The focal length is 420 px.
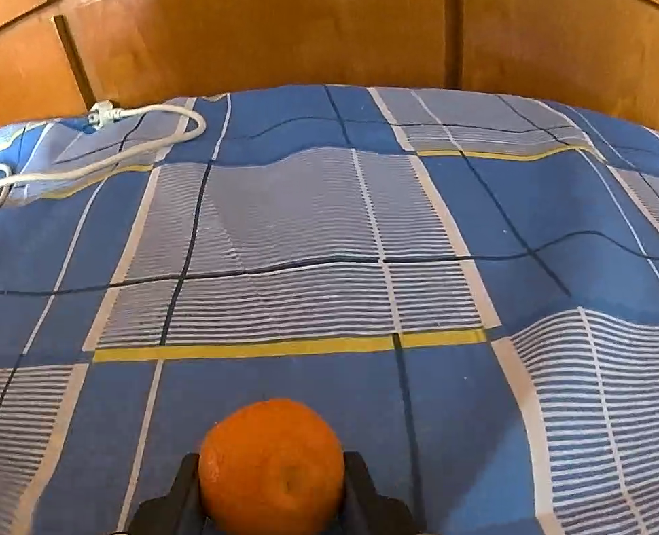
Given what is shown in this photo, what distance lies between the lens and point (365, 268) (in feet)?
0.600

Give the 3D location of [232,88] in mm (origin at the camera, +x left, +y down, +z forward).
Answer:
(91, -187, 393)

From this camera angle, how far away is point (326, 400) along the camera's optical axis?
0.438 feet

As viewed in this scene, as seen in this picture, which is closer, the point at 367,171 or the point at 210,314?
the point at 210,314

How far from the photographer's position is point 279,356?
5.86 inches

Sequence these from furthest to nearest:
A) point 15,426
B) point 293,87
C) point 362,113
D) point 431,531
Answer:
point 293,87 → point 362,113 → point 15,426 → point 431,531

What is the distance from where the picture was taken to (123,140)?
0.969 ft

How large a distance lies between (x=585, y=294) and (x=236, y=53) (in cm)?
36.3

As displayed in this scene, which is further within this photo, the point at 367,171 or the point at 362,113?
the point at 362,113

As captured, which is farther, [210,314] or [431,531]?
[210,314]

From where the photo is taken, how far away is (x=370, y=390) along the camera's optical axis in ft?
0.447

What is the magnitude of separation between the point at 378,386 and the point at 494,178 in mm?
169

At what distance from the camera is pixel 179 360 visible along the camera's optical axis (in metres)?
0.149

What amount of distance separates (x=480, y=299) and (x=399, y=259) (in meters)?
0.041

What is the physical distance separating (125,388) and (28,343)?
0.068 metres

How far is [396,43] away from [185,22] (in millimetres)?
203

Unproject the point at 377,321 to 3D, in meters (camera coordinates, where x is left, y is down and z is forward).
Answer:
(-0.019, 0.020, 0.160)

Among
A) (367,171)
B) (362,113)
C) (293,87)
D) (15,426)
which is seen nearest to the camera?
(15,426)

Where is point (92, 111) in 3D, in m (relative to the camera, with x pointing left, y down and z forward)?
(0.236, -0.177, 0.367)

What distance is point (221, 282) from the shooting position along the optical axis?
18.2cm

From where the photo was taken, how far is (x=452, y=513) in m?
0.098

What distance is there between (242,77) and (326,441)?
38.4cm

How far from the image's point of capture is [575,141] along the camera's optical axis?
0.289m
